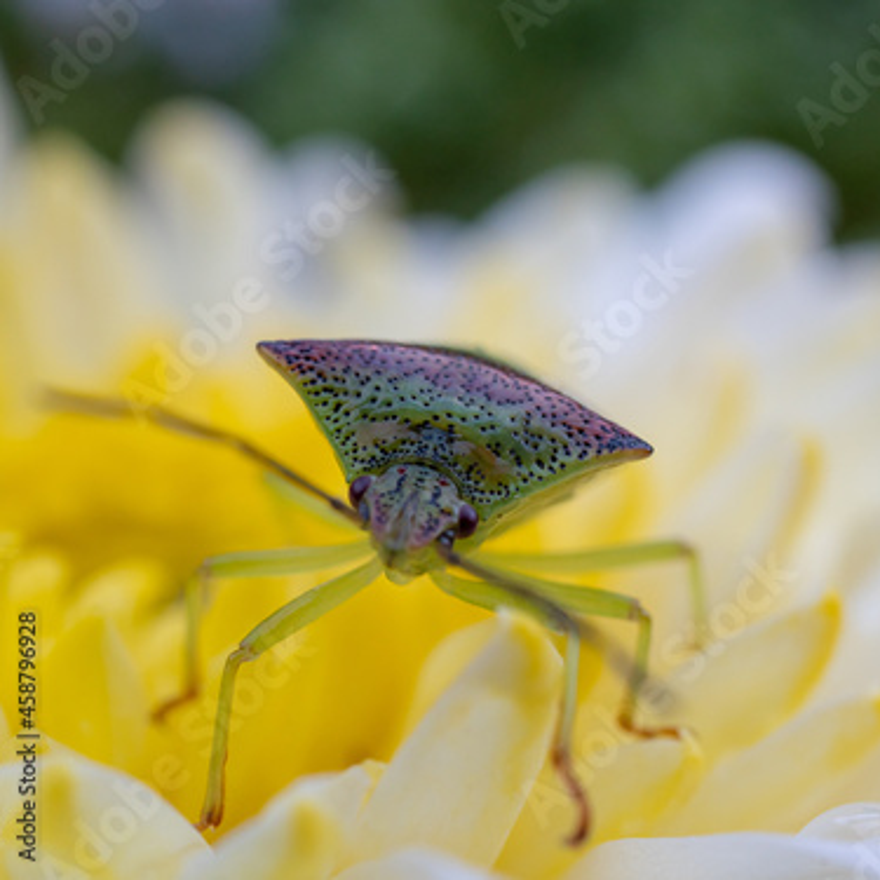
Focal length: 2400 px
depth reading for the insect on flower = 0.046 meters
